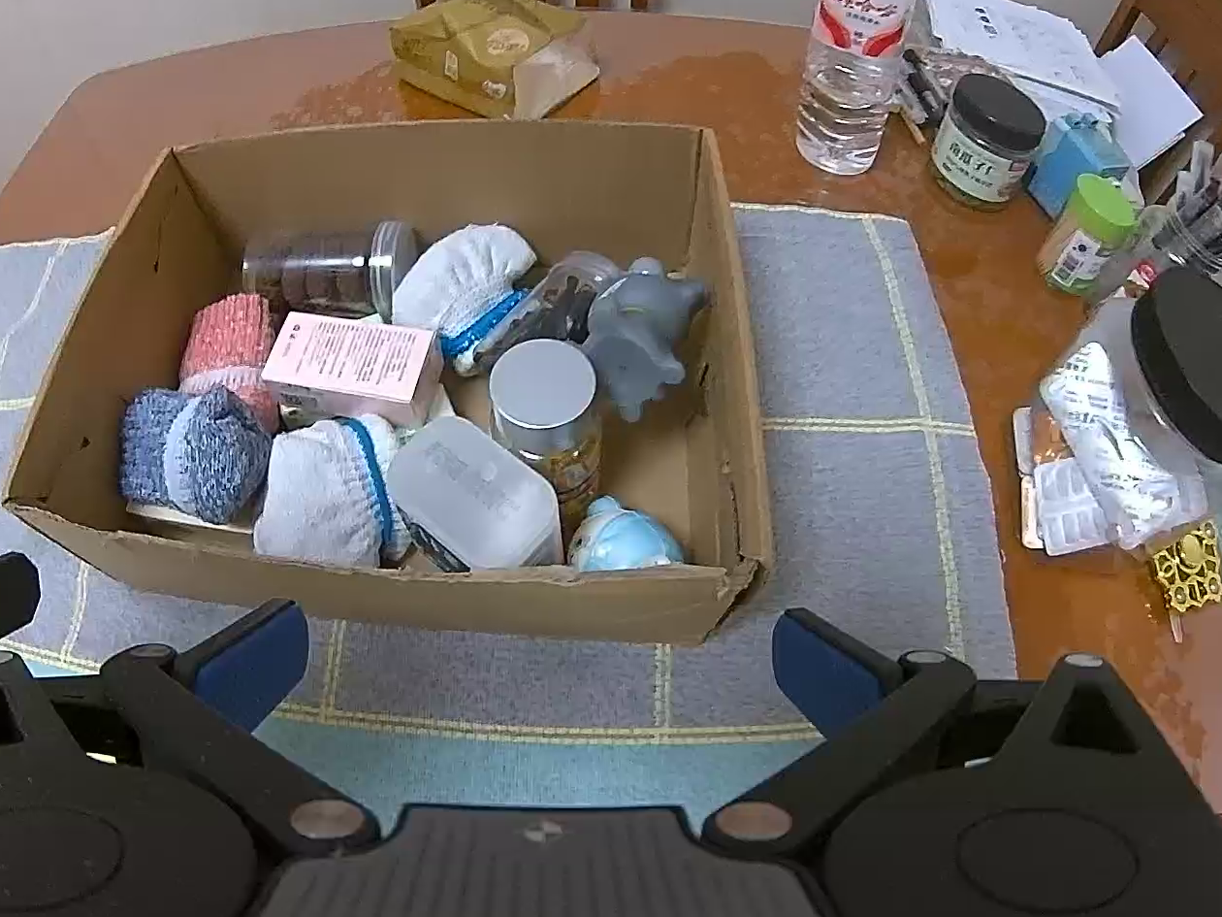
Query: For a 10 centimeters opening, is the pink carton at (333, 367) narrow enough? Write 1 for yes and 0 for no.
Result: 1
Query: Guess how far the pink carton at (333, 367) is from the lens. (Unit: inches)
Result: 12.9 inches
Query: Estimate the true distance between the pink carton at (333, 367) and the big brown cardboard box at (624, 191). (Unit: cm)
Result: 17.1 centimeters
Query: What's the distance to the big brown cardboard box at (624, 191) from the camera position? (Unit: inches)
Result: 14.0 inches
